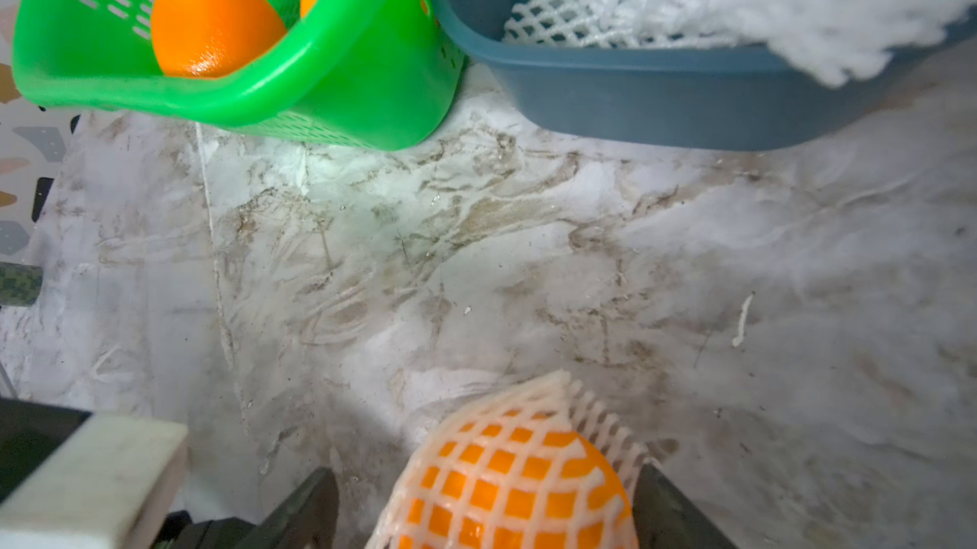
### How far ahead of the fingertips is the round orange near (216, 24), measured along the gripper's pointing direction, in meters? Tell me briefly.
0.171 m.

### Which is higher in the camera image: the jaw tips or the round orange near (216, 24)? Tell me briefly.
In the camera image, the round orange near (216, 24) appears higher than the jaw tips.

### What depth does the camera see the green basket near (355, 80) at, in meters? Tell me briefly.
The green basket near (355, 80) sits about 0.137 m away.

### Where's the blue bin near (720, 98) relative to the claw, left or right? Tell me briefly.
Right.

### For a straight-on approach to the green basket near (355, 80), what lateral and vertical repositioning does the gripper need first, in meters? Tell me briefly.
Move 0.051 m left and 0.090 m up to align with the green basket near (355, 80).

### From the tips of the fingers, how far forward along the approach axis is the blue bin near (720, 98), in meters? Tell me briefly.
It's 0.054 m.

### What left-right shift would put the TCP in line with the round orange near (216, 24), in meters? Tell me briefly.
Just about 0.149 m left.

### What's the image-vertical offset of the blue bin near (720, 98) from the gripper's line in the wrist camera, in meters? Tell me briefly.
That's 0.085 m up, gripper frame.

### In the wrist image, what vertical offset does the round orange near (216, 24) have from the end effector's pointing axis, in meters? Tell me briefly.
Offset is 0.117 m up.

